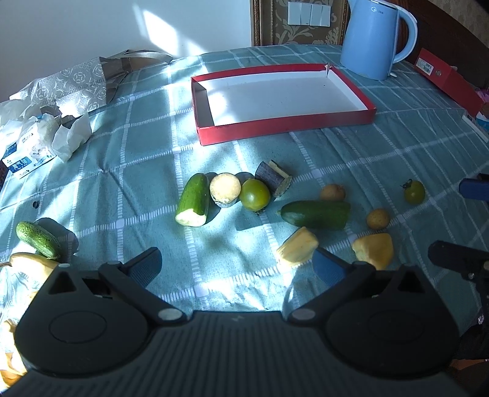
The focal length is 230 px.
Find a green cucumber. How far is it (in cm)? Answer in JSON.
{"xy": [192, 208], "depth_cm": 23.8}
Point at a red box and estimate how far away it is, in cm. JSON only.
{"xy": [247, 102], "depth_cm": 39.4}
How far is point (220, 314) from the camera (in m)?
0.061
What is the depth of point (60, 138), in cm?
30.1
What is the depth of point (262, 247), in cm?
24.4
